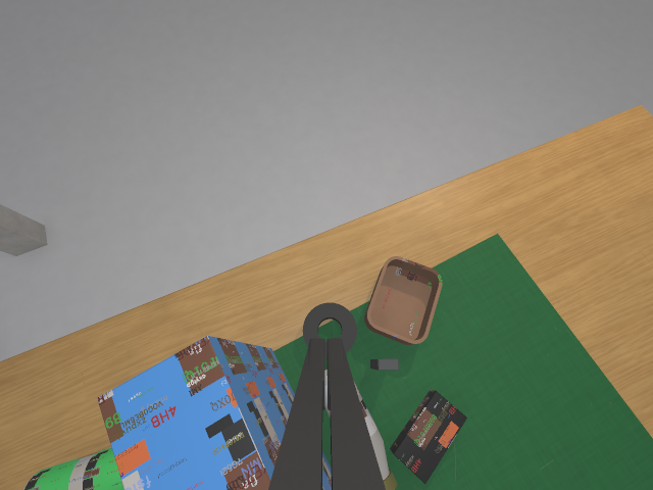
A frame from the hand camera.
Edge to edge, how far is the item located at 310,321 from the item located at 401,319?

0.5 inches

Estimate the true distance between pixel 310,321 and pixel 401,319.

4.9 inches

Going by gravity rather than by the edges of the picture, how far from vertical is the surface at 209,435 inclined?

90°

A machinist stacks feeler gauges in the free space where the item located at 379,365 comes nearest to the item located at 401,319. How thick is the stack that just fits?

1.0 inches

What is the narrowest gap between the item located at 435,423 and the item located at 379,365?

2.2 inches

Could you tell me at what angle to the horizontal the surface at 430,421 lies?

0°

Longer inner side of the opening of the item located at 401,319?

3.7 inches

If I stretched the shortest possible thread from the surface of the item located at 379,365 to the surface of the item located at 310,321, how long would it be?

1.1 inches

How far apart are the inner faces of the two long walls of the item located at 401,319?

2.8 inches

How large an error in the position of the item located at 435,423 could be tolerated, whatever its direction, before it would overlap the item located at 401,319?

2.2 inches

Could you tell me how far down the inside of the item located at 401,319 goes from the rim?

1.2 inches

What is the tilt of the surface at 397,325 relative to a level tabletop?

0°

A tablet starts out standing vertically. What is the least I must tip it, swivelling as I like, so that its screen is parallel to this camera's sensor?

70°

